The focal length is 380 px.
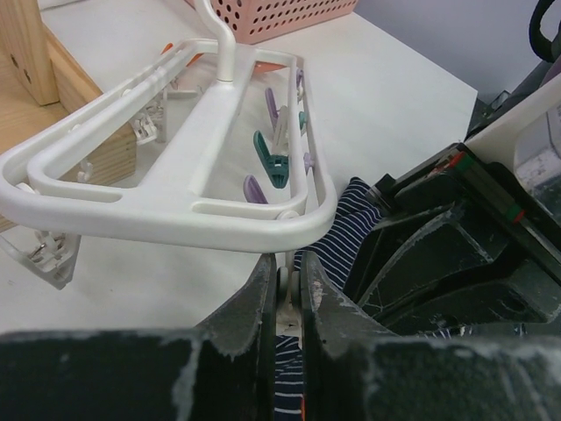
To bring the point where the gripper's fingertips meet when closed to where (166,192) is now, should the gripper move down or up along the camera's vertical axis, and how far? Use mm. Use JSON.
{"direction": "up", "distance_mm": 26}

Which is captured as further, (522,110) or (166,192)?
(166,192)

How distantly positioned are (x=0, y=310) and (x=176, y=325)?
4.39 inches

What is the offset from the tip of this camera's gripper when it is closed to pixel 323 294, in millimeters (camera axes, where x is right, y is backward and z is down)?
(7, 51, 3)

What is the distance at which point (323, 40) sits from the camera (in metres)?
0.559

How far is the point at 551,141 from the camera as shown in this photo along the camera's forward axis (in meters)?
0.082

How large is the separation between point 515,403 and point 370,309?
14.5 centimetres

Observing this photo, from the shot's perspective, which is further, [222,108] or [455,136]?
[455,136]

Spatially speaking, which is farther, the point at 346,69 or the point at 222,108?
the point at 346,69

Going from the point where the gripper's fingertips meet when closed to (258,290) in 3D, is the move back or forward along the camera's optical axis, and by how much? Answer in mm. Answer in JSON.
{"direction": "back", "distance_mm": 48}

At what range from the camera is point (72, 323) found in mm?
260

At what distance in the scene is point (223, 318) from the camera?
83mm

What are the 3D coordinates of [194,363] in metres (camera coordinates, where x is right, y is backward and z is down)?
(-0.007, -0.033, 0.013)

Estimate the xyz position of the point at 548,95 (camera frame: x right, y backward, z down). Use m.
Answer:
(0.072, -0.099, -0.031)

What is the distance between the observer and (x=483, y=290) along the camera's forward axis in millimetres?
131

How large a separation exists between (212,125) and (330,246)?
0.169m

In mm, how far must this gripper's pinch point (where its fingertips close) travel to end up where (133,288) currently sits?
180

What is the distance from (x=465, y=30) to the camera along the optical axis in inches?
24.48

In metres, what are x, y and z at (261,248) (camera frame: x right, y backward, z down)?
(-0.007, -0.137, 0.014)

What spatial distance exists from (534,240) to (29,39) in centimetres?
35.3

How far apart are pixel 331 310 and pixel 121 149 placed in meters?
0.260

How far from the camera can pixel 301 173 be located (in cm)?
16.9

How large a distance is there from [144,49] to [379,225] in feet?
1.169

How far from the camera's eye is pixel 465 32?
2.045 ft

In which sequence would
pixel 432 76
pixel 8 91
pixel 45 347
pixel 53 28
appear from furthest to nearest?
pixel 432 76
pixel 53 28
pixel 8 91
pixel 45 347

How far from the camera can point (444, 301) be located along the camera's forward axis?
148mm

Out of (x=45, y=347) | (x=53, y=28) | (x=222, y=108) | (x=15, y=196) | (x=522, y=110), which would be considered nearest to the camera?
(x=45, y=347)
